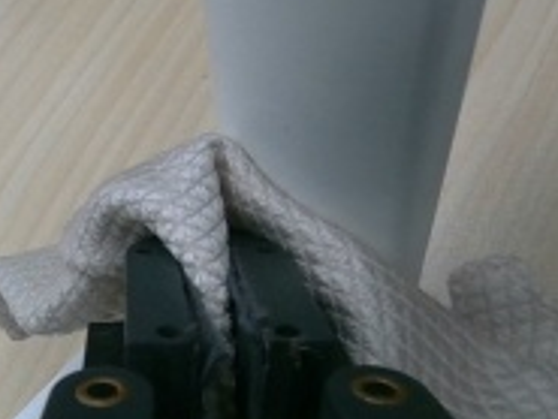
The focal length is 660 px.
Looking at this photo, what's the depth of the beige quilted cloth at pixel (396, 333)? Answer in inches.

3.8 inches.

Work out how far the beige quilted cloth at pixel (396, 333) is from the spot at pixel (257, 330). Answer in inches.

1.1 inches.

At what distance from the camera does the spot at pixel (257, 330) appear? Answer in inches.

3.0 inches.

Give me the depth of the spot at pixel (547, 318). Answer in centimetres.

12.7 centimetres.

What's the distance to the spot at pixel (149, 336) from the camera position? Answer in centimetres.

7.3 centimetres.

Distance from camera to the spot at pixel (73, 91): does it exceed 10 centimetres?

Yep.

